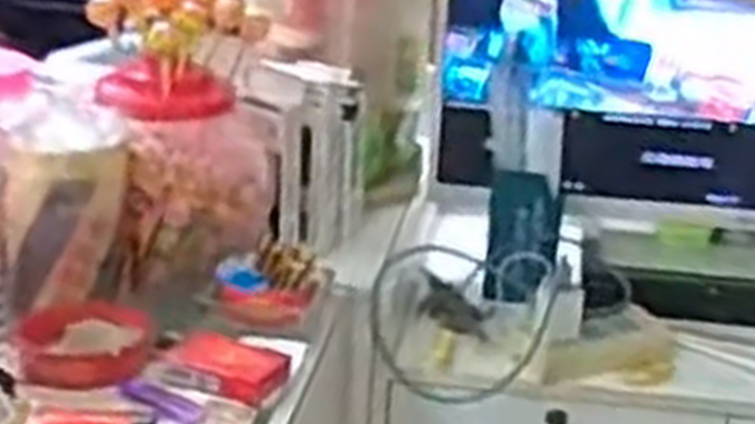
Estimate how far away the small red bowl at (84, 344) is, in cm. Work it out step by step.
Edge pixels: (16, 351), (154, 336)
Physical size ≈ 11.3 cm
Apparent size = √((154 - 16)² + (351 - 336)²) = 139 px
Focal length ≈ 1400 px
Distance = focal length × physical size / apparent size = 1400 × 11.3 / 139 = 113.8 cm
